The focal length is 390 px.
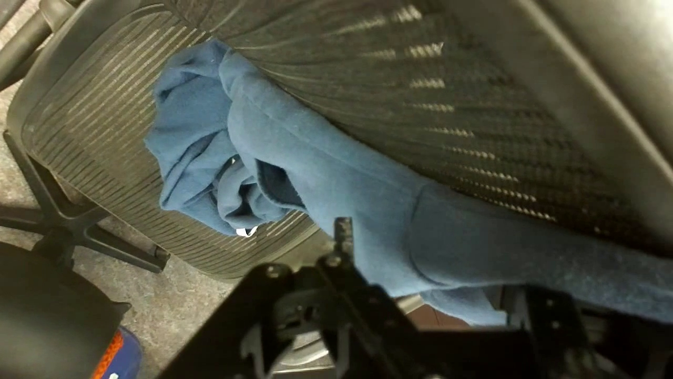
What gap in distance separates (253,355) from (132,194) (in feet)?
2.344

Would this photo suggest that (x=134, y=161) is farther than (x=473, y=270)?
Yes

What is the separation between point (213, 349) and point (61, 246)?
4.113 feet

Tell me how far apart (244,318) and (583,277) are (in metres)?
0.087

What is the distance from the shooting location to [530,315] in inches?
3.65

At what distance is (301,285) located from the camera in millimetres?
120

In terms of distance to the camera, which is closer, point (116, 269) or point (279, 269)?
point (279, 269)

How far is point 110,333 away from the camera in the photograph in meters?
0.831

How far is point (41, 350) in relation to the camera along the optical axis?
2.306 ft

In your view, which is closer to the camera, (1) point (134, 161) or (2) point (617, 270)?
(2) point (617, 270)

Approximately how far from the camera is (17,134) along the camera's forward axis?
0.586 m

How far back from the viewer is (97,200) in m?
0.722

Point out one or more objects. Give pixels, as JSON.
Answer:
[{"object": "hoodie", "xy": [337, 173]}, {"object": "black chair", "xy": [420, 131]}]

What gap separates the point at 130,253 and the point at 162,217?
2.002 ft

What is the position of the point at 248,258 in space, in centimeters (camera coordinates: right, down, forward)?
(-17.5, 13.3, 75.6)

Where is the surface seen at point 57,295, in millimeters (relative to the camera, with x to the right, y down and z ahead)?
(-566, 211, 777)

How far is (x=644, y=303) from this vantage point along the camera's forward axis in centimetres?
9.1

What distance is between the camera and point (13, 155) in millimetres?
1019
